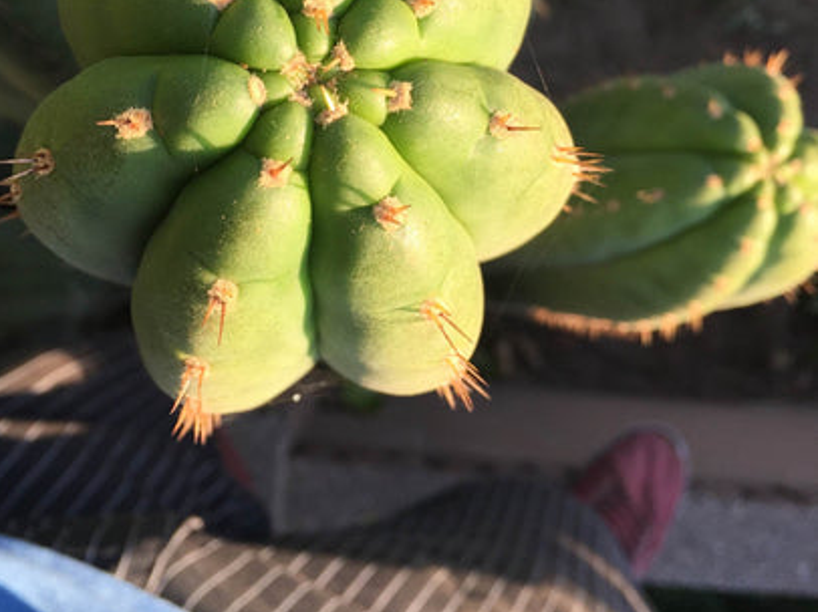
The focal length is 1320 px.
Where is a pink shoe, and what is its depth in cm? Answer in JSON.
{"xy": [637, 490], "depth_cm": 97.9}
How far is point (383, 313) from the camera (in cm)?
44.6
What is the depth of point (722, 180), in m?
0.613
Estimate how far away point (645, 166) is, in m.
0.643
